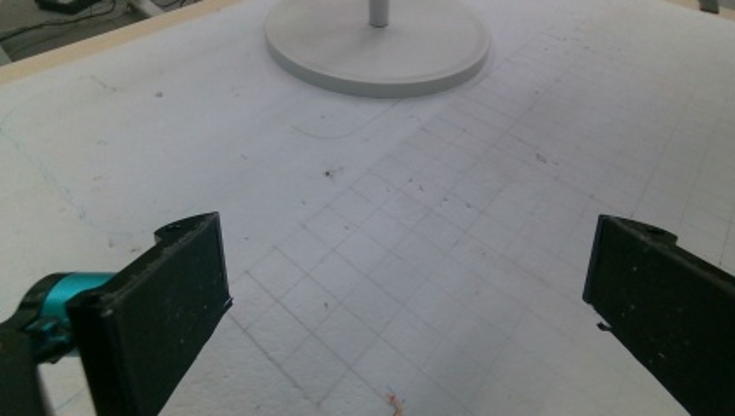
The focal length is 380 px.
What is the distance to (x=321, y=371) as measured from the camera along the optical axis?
16.2cm

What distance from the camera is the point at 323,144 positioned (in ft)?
0.84

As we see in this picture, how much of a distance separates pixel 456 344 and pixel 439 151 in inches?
5.19

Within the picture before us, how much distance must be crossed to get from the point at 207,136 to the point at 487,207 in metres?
0.19

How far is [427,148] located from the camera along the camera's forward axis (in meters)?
0.26

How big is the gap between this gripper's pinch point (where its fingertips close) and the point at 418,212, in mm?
110

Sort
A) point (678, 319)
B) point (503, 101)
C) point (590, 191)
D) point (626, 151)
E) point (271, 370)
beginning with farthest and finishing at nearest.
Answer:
point (503, 101)
point (626, 151)
point (590, 191)
point (271, 370)
point (678, 319)

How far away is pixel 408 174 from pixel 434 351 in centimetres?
11.2

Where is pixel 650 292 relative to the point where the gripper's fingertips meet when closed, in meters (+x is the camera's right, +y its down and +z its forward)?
(0.047, 0.009, -0.039)

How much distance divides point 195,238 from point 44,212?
195 millimetres

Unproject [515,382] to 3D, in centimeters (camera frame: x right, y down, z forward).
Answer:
(6.4, 7.6, 16.3)

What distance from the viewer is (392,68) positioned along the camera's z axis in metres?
0.30

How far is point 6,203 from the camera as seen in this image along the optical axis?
212 mm

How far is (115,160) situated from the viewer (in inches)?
9.37

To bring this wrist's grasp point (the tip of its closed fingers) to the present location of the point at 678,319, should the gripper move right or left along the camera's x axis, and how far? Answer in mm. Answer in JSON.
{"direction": "right", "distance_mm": 48}

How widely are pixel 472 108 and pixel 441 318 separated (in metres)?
0.18

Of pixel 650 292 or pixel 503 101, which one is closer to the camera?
pixel 650 292

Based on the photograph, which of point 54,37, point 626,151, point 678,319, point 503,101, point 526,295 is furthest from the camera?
point 54,37

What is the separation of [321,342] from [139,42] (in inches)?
12.63

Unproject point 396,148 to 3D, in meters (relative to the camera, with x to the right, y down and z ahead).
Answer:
(0.019, -0.041, 0.257)

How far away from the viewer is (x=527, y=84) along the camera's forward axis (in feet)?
1.04

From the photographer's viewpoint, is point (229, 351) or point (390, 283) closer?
point (229, 351)

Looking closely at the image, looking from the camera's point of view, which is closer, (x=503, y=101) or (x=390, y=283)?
(x=390, y=283)

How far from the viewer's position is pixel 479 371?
0.17 metres

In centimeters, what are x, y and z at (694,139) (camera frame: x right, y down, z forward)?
(24.6, -5.1, 28.1)

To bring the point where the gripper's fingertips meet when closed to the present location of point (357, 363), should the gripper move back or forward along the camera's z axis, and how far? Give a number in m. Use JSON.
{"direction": "forward", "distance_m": 0.052}

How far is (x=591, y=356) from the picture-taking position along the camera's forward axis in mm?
172
